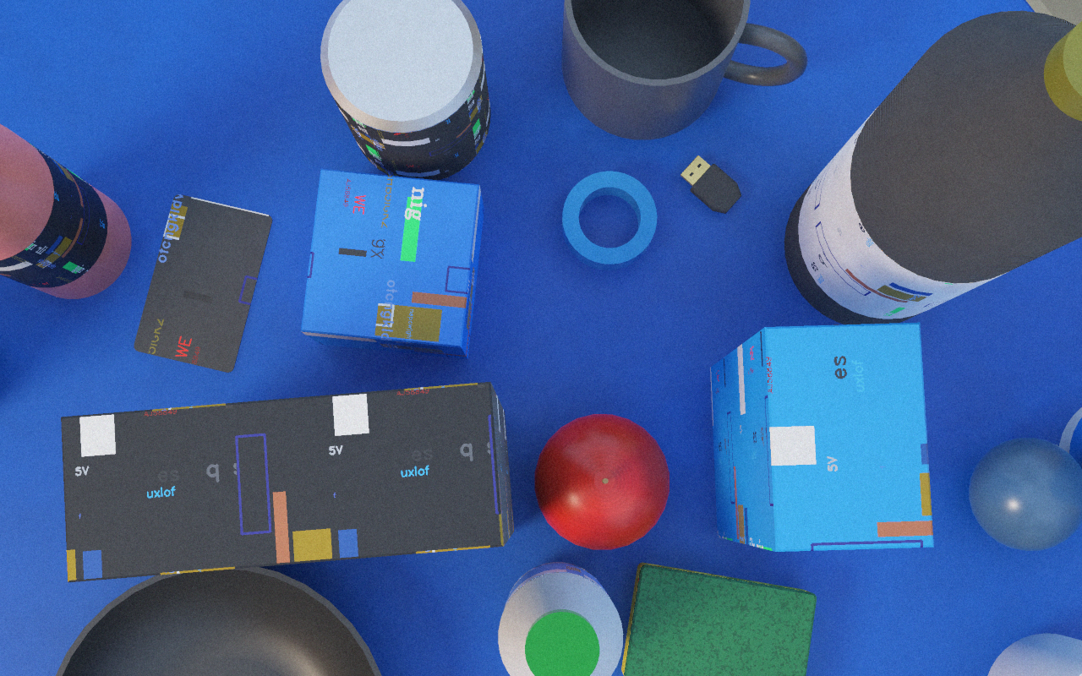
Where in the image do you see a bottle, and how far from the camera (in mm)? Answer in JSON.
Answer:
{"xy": [560, 624], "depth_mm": 546}

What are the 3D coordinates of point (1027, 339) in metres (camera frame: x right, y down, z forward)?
(0.255, 0.001, 0.713)

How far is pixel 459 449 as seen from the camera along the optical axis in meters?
0.51

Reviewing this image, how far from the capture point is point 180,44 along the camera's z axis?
732mm

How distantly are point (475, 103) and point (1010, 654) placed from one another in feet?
1.25

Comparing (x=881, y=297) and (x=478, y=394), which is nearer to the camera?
(x=478, y=394)

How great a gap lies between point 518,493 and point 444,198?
158mm

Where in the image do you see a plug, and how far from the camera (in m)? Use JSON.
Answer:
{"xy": [712, 185], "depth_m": 0.715}

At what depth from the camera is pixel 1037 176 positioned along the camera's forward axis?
1.483ft

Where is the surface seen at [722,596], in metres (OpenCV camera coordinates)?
(0.089, 0.127, 0.671)

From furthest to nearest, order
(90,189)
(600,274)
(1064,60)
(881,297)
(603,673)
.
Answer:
(600,274), (90,189), (881,297), (603,673), (1064,60)

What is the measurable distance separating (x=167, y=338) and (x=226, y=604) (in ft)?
0.47

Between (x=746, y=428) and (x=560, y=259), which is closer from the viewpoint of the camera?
(x=746, y=428)

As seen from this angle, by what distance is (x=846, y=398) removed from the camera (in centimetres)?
53.3

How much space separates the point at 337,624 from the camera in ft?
2.18

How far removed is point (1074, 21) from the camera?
4.857 feet

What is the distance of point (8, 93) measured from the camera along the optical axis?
0.73 metres

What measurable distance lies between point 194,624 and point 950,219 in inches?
16.66

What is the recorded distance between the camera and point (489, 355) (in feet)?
2.34
